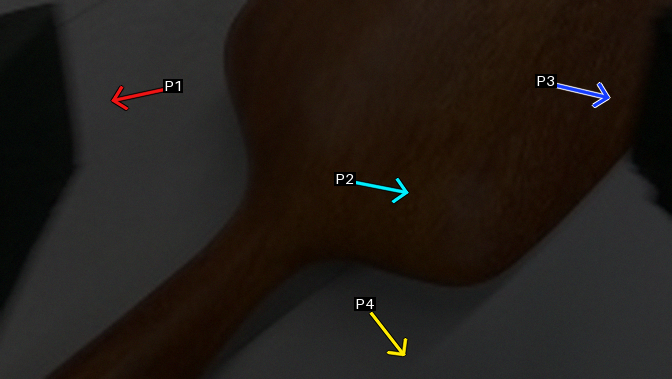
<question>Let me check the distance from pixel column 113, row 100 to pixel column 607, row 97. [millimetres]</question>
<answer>It comes to 118 mm.</answer>
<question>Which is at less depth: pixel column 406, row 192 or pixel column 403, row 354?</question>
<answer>It looks like pixel column 406, row 192 is nearer.</answer>
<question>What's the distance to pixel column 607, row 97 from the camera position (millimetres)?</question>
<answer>I'd say 149 mm.</answer>
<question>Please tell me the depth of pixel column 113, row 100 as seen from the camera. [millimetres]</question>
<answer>The depth is 180 mm.</answer>
